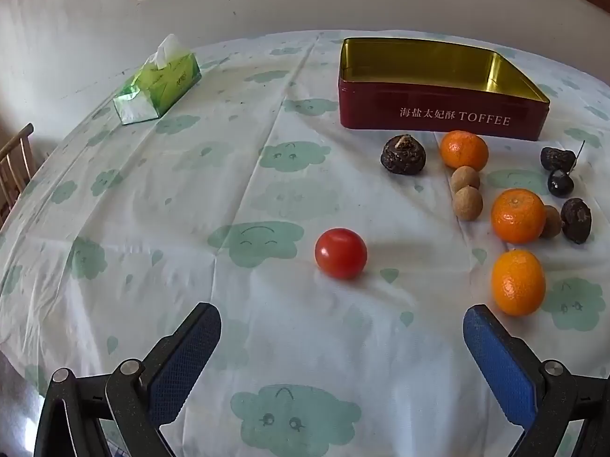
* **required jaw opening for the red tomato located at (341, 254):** 3 cm.
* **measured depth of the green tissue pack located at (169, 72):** 34 cm.
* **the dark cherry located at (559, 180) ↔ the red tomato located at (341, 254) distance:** 21 cm.
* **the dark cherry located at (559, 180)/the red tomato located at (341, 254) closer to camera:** The red tomato.
